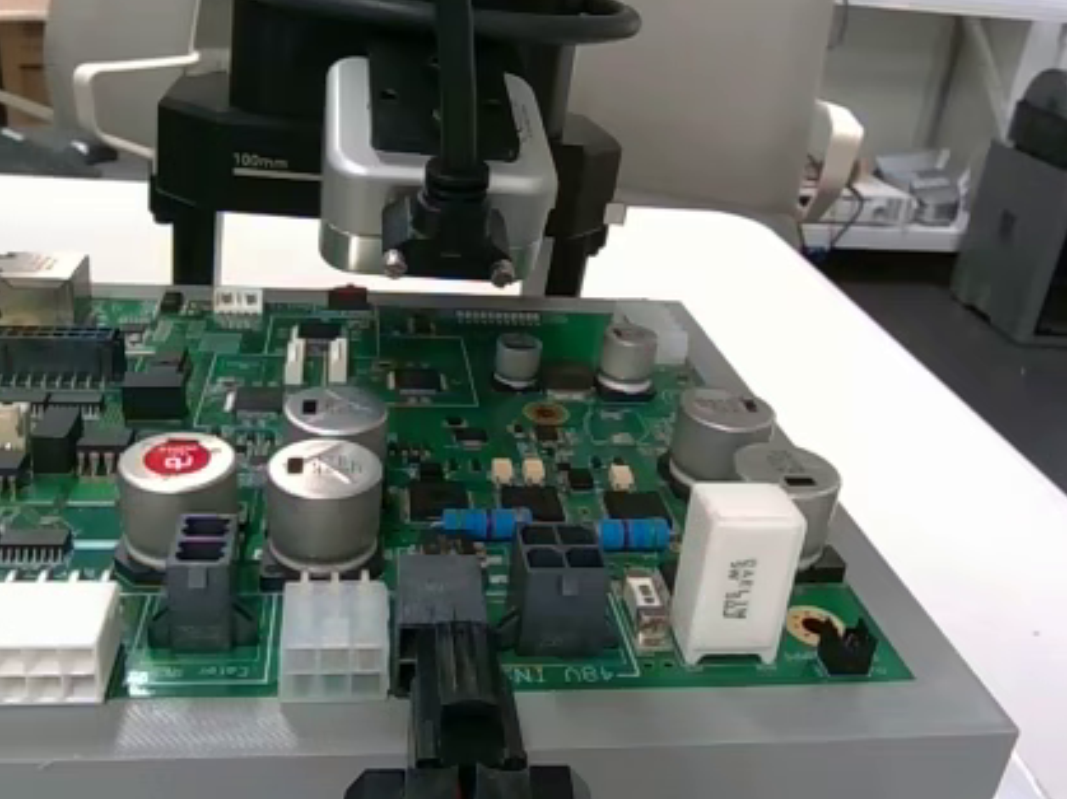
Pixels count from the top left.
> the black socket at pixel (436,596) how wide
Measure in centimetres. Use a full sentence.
Measured across, the black socket at pixel (436,596) comes to 1.2 cm.
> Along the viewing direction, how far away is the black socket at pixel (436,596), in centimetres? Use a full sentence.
Relative to the camera, the black socket at pixel (436,596) sits at a depth of 14.0 cm.
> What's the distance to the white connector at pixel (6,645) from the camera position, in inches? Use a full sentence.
The white connector at pixel (6,645) lies at roughly 5.0 in from the camera.
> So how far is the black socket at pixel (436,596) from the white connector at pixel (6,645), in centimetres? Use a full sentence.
From the black socket at pixel (436,596) to the white connector at pixel (6,645) it is 5.6 cm.
